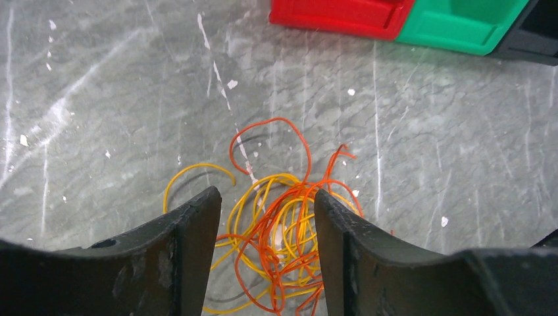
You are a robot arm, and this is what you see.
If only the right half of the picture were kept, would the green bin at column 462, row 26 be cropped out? no
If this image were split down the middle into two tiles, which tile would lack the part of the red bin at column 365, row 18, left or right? left
